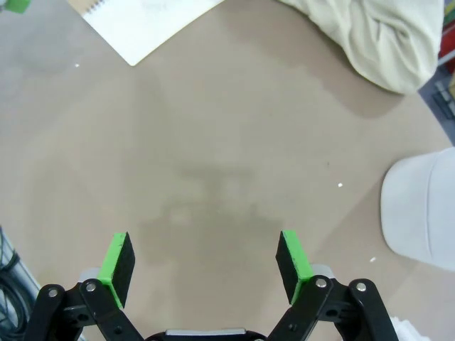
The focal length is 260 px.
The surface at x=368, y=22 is 7 cm above the tabletop.
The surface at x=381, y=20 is 8 cm above the tabletop.
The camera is 28 cm above the tabletop.
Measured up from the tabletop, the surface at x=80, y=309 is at 19 cm.
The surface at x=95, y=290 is 19 cm above the tabletop.
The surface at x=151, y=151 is 0 cm above the tabletop.
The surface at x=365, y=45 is 6 cm above the tabletop.
